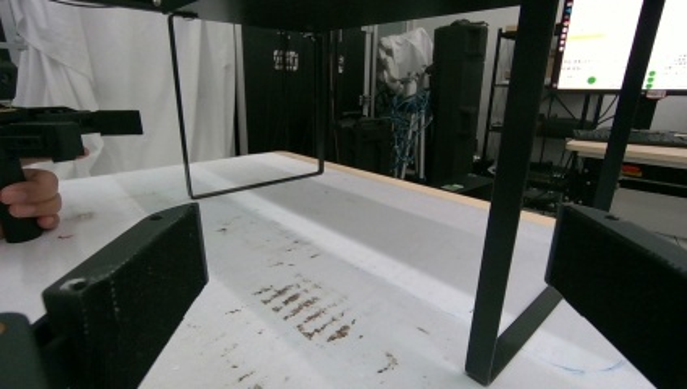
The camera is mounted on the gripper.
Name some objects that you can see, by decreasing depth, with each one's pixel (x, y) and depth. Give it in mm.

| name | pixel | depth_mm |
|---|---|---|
| black metal shelf rack | [501, 34] | 2824 |
| blue cable bundle | [410, 115] | 2384 |
| black cabinet | [279, 65] | 2087 |
| white curtain | [80, 59] | 1449 |
| computer monitor | [593, 46] | 1312 |
| black keyboard | [637, 136] | 1122 |
| wooden desk | [634, 153] | 982 |
| wooden desk | [342, 276] | 259 |
| black metal frame stand | [488, 350] | 158 |

